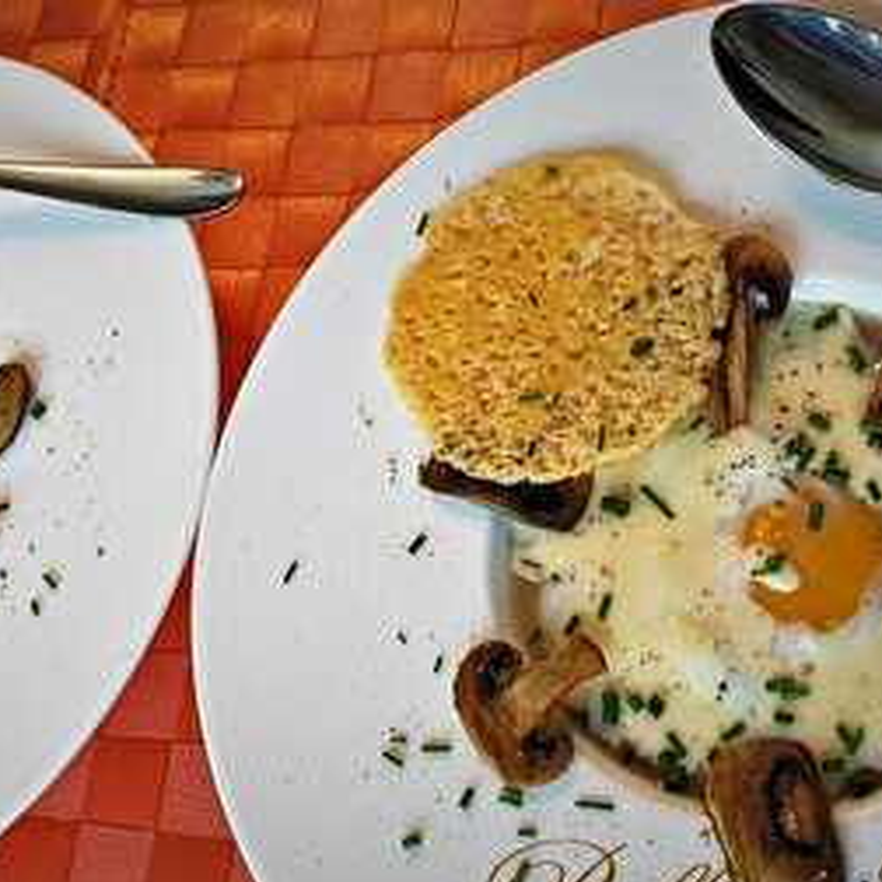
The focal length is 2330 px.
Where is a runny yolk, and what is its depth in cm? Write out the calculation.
Pixel: (820, 554)
Opposite edges: (813, 481), (827, 628)
Size in the image = √((827 − 813)² + (628 − 481)²) = 148 px
True size ≈ 3.6 cm
Depth = focal length × true size ÷ size in the image = 2330 × 3.6 ÷ 148 = 56.7 cm
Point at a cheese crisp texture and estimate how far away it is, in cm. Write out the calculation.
Pixel: (558, 320)
Opposite edges: (425, 425), (684, 215)
Size in the image = √((684 − 425)² + (425 − 215)²) = 333 px
True size ≈ 8.6 cm
Depth = focal length × true size ÷ size in the image = 2330 × 8.6 ÷ 333 = 60.2 cm
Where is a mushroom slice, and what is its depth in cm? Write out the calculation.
Pixel: (743, 323)
Opposite edges: (722, 432), (764, 239)
Size in the image = √((764 − 722)² + (432 − 239)²) = 198 px
True size ≈ 5.0 cm
Depth = focal length × true size ÷ size in the image = 2330 × 5.0 ÷ 198 = 58.8 cm
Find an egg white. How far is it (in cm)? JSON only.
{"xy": [708, 572], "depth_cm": 58.7}
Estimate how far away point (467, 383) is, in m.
0.604
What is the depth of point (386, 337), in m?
0.621
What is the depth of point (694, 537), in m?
0.590
